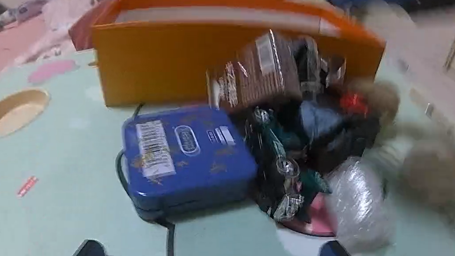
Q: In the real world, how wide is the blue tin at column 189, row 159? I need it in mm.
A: 62 millimetres.
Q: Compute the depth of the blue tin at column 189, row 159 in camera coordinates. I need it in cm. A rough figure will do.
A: 13 centimetres.
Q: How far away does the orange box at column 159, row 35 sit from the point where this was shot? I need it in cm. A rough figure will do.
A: 16 centimetres.
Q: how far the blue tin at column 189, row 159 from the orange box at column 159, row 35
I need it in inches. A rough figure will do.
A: 4 inches.
